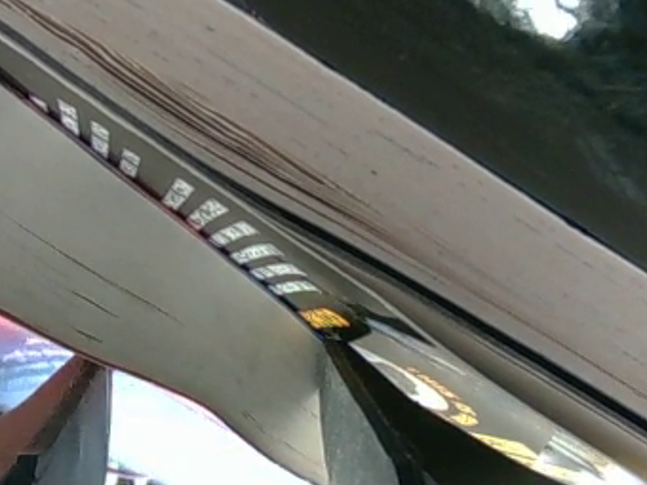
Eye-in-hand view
1. Which is nearer to the camera, would you say: the point at (x=99, y=457) or the point at (x=600, y=155)?
(A) the point at (x=600, y=155) (B) the point at (x=99, y=457)
(A)
2. What is the true 3D distance from the point at (x=215, y=194) to the point at (x=370, y=288) in m?
0.023 meters
3. Checking: how far is the point at (x=25, y=413) from the point at (x=99, y=457)?
(A) 0.013 meters (B) 0.057 meters (C) 0.121 meters (D) 0.027 meters
(D)
4. Distance of the point at (x=86, y=299) relative to the point at (x=50, y=396)?
(A) 0.015 meters (B) 0.025 meters
(A)
5. Checking: how far is the point at (x=25, y=413) from my camera right now?
(A) 0.065 meters (B) 0.097 meters
(B)
6. What's the z-distance of the point at (x=215, y=194) from the camera?
(A) 0.090 meters (B) 0.046 meters
(A)
